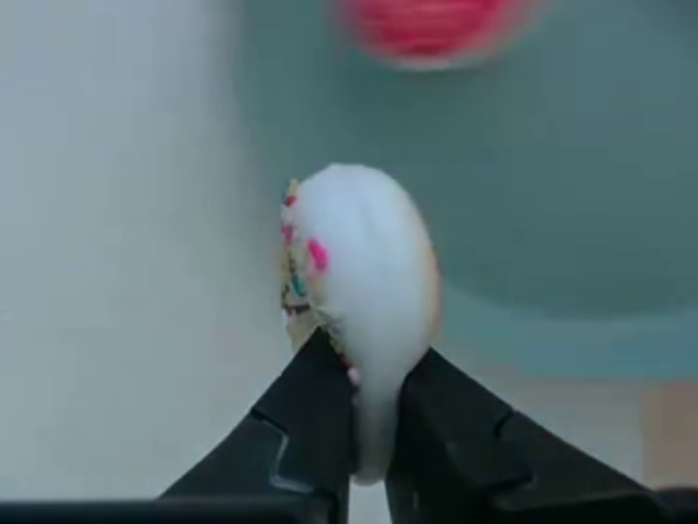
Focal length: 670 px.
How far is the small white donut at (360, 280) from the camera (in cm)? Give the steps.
Real span ≈ 4.7 cm
Edges: (361, 165), (361, 481)
Span in the image = 481 − 165 = 316 px
Depth = focal length × real span / span in the image = 670 × 4.7 / 316 = 10.0 cm
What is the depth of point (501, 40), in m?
0.181
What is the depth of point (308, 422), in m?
0.072
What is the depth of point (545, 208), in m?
0.181
